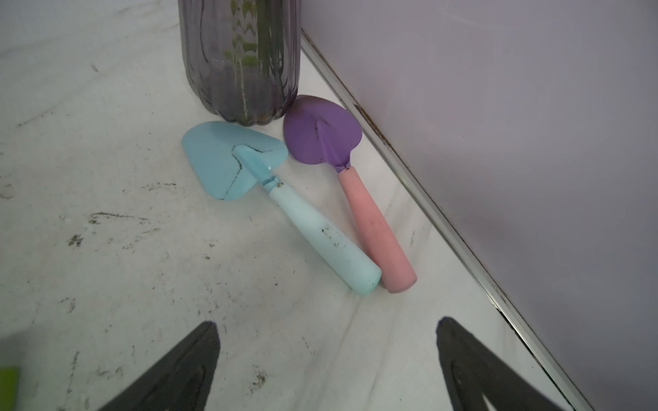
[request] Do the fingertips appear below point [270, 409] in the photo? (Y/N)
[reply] N.
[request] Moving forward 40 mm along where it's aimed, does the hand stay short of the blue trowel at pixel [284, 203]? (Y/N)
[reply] Y
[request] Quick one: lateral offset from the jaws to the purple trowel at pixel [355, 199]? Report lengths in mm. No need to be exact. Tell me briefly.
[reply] Something like 24 mm to the right.
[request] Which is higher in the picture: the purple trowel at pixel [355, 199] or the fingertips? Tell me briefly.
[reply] The purple trowel at pixel [355, 199] is higher in the picture.
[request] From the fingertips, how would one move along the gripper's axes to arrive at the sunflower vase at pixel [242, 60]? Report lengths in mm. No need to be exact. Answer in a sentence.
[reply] 76 mm to the left, 101 mm up and 175 mm forward to get there.
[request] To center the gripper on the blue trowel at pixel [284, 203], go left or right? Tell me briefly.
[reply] From what I can see, left.
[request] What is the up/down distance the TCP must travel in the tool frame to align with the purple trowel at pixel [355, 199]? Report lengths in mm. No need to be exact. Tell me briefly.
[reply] 3 mm up in the tool frame.
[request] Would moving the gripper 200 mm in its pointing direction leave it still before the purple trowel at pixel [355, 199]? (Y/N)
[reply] N
